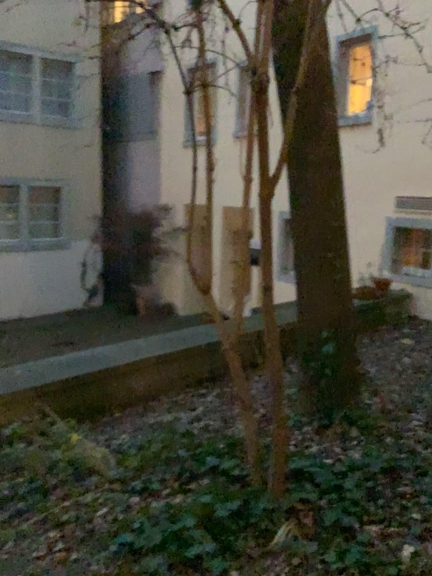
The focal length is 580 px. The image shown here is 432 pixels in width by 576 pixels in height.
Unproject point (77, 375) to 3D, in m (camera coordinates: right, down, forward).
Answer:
(-0.97, 0.62, 4.08)

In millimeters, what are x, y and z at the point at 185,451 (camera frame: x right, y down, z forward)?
(-173, 913, 3237)

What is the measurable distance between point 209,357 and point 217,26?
2854 mm

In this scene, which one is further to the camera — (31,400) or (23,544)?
(31,400)

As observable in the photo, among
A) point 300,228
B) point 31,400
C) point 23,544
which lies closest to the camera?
point 23,544

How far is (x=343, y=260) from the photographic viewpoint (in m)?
3.50

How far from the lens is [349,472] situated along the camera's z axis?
9.18ft

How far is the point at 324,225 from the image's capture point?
11.3ft

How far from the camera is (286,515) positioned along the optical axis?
8.23 ft

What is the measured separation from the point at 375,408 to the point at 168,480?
1.19 meters

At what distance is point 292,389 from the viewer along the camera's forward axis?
3525 mm

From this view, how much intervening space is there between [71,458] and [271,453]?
1.21 m

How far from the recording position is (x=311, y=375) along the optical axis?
356 cm

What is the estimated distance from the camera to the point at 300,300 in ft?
11.6

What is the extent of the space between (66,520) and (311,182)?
223 cm

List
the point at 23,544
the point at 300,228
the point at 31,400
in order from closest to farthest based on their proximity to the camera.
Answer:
the point at 23,544
the point at 300,228
the point at 31,400

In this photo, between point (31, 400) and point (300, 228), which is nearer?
point (300, 228)

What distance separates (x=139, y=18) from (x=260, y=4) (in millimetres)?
1330

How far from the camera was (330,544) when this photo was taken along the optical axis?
234 cm

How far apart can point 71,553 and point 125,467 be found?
690 millimetres

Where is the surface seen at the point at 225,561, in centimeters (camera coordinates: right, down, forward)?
(4, 109, 231)

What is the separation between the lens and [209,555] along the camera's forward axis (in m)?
2.32
